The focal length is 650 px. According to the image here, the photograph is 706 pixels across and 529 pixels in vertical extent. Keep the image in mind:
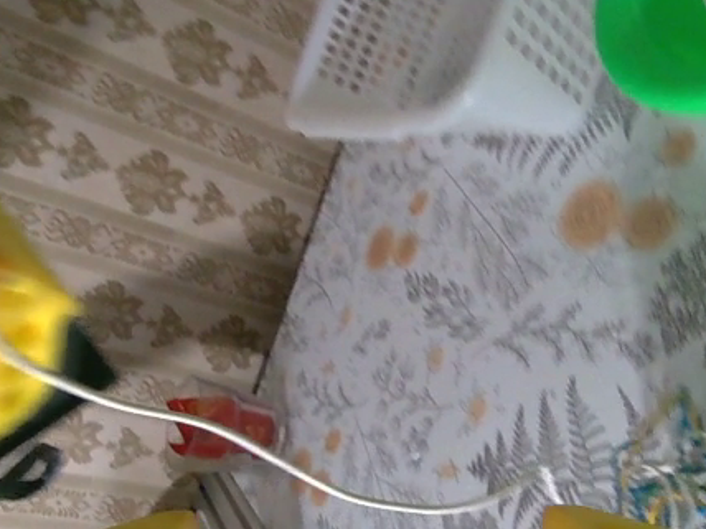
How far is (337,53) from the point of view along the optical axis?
1.717ft

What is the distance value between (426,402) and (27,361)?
12.89 inches

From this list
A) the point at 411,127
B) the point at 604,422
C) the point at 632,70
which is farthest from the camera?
the point at 411,127

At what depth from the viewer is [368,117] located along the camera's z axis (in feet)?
1.249

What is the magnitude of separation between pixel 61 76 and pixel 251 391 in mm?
385

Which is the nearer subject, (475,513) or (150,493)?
(475,513)

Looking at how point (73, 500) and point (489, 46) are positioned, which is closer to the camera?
point (489, 46)

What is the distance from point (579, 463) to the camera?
31.1 cm

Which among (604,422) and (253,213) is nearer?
(604,422)

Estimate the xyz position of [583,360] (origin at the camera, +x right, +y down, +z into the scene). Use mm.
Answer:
(119, 50, 330)

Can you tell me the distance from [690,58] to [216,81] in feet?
1.743

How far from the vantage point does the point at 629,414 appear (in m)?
0.297

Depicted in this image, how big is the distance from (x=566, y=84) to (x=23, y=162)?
0.502 meters

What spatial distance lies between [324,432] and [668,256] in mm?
321

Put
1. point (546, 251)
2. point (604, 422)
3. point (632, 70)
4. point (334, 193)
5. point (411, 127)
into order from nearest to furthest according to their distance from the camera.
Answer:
point (632, 70), point (604, 422), point (411, 127), point (546, 251), point (334, 193)

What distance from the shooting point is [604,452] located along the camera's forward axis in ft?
0.989

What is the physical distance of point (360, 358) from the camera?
20.39 inches

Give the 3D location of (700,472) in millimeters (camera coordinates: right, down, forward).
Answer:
(144, 86, 260)

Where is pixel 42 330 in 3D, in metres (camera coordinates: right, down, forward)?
(-0.066, 0.014, 0.136)

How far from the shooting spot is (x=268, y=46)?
2.294 feet

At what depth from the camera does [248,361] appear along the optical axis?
2.434ft

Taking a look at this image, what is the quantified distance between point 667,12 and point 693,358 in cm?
14.5

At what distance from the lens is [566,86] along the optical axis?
352mm
